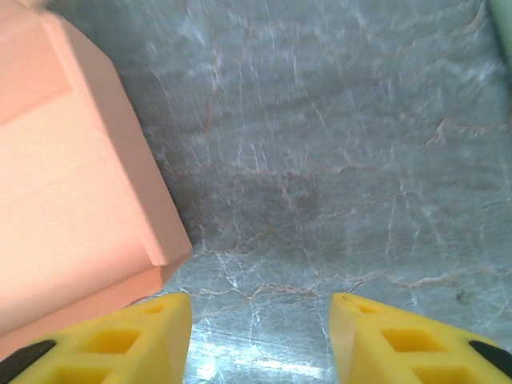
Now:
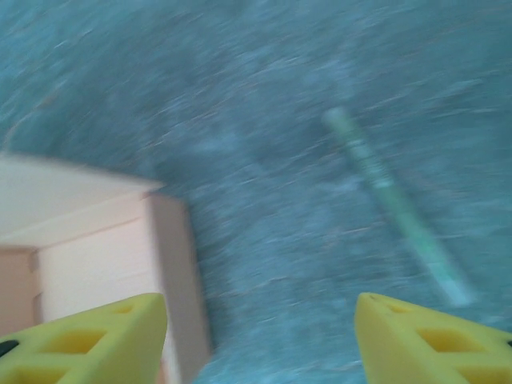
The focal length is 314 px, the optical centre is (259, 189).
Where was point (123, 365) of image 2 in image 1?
on the gripper
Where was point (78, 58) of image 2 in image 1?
out of view
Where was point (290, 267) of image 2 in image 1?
[377, 156]
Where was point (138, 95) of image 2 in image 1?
out of view
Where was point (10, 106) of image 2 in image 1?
out of view
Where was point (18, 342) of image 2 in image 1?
on the gripper
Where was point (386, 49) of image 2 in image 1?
out of view
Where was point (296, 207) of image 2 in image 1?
[404, 83]
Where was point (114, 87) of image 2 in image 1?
out of view
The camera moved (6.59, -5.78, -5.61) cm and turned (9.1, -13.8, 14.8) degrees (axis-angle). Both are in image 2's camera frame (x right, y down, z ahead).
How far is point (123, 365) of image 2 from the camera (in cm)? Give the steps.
Match in image 1: it moves with the camera, so can't triangulate
Estimated depth ≈ 6.8 cm
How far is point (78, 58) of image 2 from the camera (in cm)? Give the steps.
Match in image 1: out of view, so can't triangulate
Estimated depth ≈ 26.6 cm
